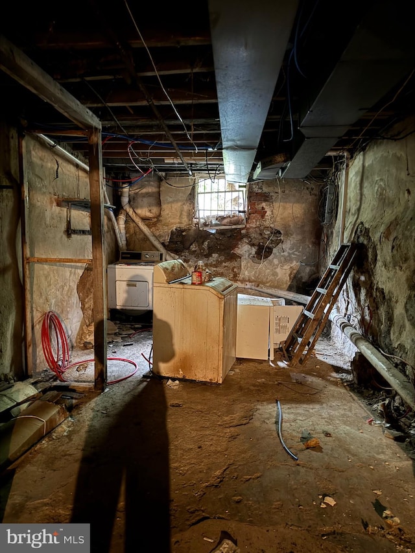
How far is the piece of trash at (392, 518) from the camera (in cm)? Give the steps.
Edges: (382, 512), (398, 525)
True size ≈ 10.2 cm
Size in pixels = √((398 − 382)² + (525 − 512)²) = 21 px
Focal length ≈ 280 px
Distance from the camera = focal length × true size / size in pixels = 280 × 10.2 / 21 = 136.0 cm
